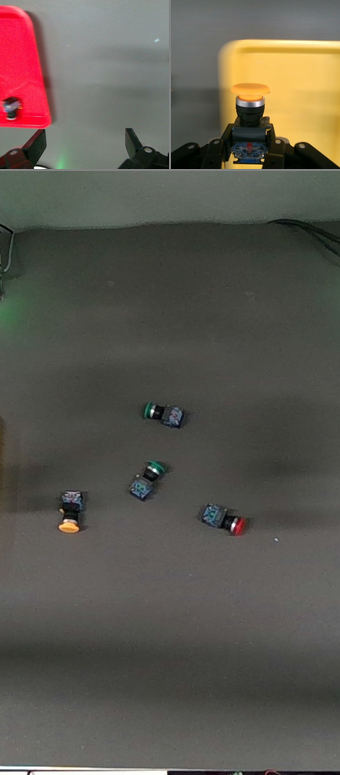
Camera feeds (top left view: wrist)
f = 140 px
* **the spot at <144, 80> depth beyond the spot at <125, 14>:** 60 millimeters
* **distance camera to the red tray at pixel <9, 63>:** 375 millimeters
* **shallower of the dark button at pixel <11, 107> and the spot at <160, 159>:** The spot at <160, 159>
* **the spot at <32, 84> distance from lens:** 395 millimeters
